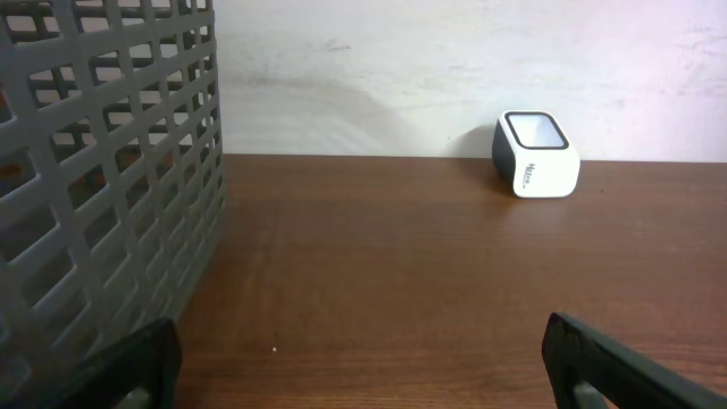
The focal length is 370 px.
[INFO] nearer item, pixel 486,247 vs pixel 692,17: Pixel 486,247.
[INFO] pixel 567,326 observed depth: 85 mm.
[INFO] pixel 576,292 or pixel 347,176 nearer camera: Pixel 576,292.
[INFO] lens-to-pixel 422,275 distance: 370 mm.
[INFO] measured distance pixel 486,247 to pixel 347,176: 235 mm.
